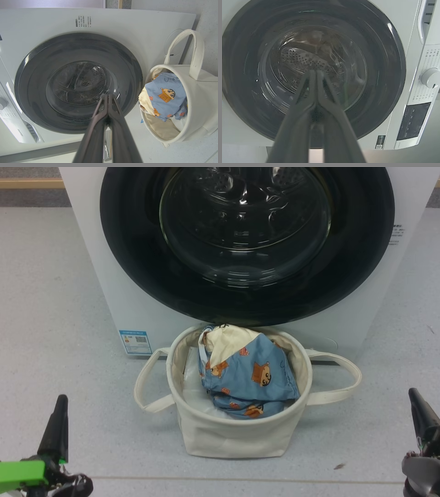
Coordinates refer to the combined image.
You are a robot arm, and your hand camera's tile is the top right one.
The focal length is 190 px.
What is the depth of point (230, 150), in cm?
105.1
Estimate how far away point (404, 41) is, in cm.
47.5
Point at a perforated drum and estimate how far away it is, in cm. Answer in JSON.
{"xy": [301, 59], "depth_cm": 55.1}
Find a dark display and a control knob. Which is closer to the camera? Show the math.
Dark display: pixel (413, 120), depth ≈ 60.0 cm
Control knob: pixel (431, 78), depth ≈ 50.4 cm
Compare the depths: 50.4 < 60.0
Closer to the camera: control knob
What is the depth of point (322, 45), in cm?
52.4
